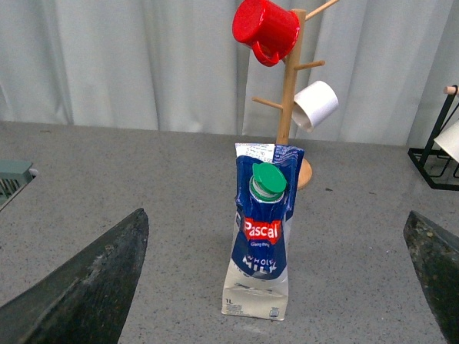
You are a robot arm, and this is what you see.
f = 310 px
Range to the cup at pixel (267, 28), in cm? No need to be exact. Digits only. 40
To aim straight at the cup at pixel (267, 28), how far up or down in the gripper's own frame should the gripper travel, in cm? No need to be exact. up: 2
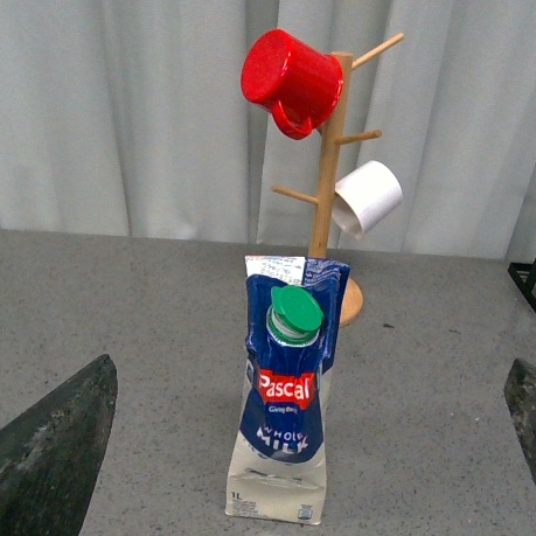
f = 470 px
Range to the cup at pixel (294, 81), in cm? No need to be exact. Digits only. 40
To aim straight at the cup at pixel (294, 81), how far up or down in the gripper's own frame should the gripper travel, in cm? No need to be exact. up: 2
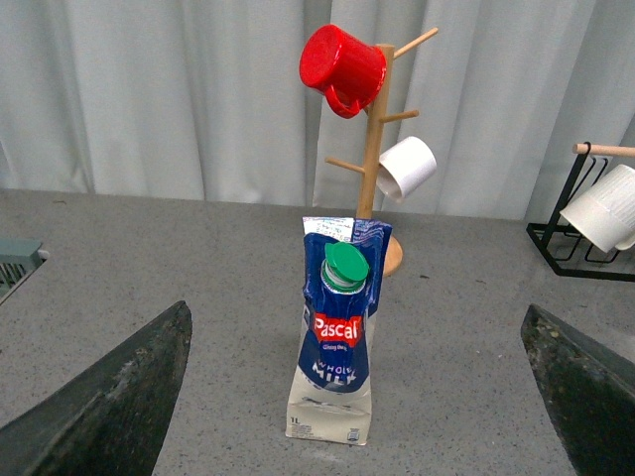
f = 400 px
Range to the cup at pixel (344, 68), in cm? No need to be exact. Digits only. 40
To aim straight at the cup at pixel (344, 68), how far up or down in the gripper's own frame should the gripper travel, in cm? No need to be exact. up: 2
